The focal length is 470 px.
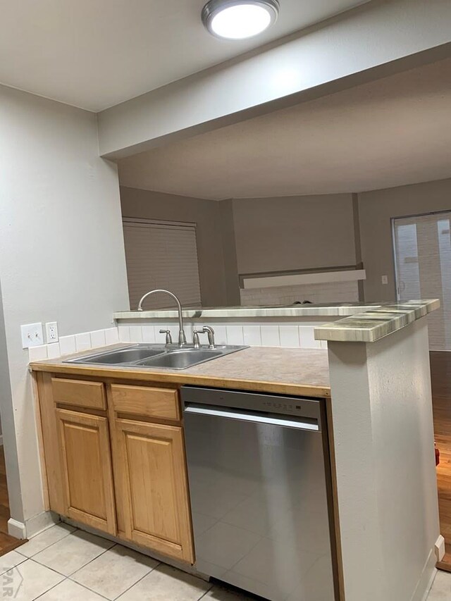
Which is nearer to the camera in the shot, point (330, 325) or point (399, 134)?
point (330, 325)

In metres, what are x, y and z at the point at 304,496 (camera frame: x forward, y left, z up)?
(1.56, -0.26, -0.65)

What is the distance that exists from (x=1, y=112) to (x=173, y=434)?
1825mm

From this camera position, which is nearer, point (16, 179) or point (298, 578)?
point (298, 578)

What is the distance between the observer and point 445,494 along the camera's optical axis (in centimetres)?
251

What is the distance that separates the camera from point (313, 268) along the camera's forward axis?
6.22 metres

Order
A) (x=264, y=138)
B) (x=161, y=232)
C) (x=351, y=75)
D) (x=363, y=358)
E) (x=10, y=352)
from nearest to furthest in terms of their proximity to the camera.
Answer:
(x=363, y=358), (x=351, y=75), (x=10, y=352), (x=264, y=138), (x=161, y=232)

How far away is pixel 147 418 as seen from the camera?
201 centimetres

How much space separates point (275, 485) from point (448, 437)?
86.1 inches

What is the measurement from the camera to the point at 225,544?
70.9 inches

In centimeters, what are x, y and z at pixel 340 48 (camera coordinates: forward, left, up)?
(195, -48, 104)

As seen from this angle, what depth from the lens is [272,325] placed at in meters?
2.35

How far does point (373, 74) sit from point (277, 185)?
3.50m

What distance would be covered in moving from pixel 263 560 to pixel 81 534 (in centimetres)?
117

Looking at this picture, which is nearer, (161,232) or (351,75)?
(351,75)

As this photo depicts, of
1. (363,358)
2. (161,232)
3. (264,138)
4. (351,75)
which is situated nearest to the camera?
(363,358)

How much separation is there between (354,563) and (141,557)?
1151 millimetres

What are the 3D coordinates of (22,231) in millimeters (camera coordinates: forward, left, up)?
(2465, 1061, 362)

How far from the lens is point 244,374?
177cm

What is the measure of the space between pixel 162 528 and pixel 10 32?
2173 millimetres

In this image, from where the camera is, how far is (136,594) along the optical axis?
192cm

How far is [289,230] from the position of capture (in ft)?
20.1

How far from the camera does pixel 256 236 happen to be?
600cm
